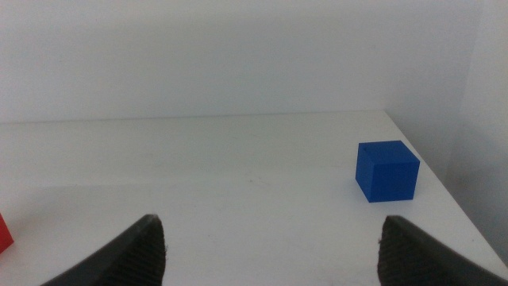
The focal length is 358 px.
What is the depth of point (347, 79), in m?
0.623
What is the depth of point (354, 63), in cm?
61.0
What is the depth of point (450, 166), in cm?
68.3
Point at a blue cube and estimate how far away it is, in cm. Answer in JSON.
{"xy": [387, 170], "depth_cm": 37.8}
